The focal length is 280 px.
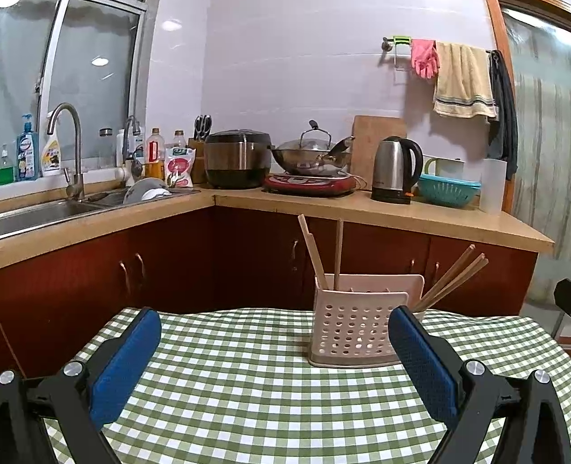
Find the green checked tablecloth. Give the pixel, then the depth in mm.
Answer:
(258, 414), 315 mm

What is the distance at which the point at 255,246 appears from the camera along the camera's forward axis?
0.94 metres

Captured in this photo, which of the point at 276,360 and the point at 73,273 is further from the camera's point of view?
the point at 73,273

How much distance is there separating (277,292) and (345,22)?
4.404 feet

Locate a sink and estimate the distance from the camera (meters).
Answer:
(37, 212), 0.624 meters

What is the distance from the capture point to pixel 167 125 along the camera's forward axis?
4.462 ft

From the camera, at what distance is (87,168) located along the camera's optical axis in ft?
3.40

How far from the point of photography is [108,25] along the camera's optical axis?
0.98 meters

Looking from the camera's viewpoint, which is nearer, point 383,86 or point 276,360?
point 276,360

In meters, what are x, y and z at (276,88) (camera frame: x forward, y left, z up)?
(1.350, 0.043, 0.773)

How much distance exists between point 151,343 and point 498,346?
0.63 meters

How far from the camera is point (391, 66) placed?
3.550ft

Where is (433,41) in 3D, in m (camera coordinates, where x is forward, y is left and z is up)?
(0.891, -0.672, 0.853)

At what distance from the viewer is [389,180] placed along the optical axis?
0.90 m

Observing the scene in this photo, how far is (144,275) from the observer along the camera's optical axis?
27.79 inches

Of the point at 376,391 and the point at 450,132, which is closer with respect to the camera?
the point at 376,391

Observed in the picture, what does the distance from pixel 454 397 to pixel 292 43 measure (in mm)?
1597

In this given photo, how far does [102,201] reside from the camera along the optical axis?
0.84 metres

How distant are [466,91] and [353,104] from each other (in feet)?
1.83

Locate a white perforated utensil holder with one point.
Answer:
[354, 329]
